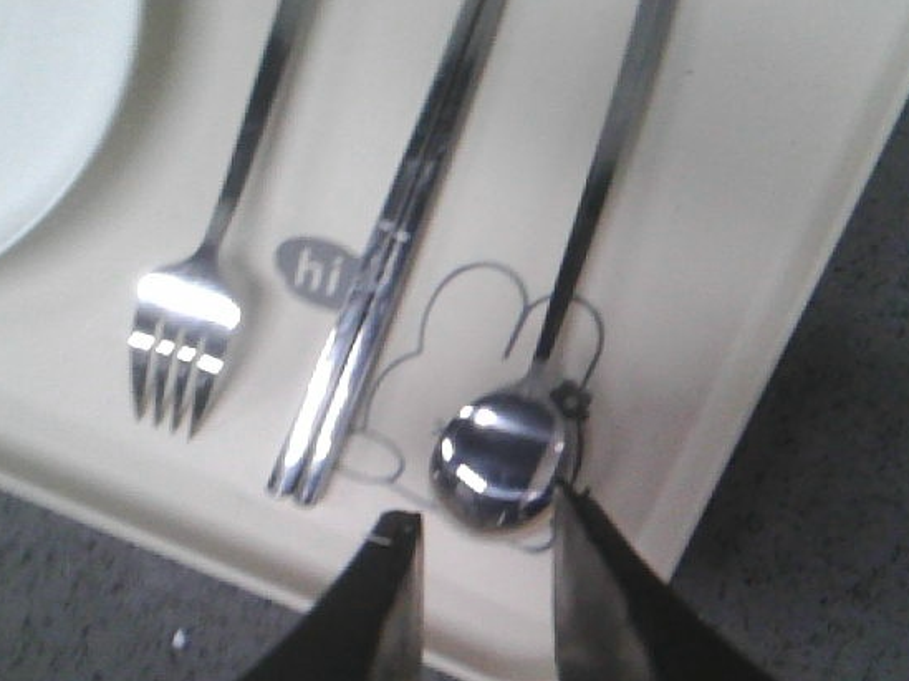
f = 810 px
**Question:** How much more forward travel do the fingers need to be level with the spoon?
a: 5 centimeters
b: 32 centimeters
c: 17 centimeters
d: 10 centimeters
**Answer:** d

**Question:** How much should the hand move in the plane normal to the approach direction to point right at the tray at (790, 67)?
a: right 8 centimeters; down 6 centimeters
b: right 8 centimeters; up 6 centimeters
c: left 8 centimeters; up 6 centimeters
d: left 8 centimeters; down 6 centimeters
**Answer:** b

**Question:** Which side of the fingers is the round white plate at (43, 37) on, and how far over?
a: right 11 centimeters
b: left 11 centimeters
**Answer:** b

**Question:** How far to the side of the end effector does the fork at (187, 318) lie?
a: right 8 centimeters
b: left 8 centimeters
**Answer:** b

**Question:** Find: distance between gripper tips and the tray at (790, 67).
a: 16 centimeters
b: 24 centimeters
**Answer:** a

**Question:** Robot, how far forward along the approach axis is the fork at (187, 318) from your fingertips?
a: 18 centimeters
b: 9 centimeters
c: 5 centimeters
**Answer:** b

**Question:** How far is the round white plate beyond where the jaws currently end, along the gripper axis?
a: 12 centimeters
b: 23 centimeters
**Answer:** a

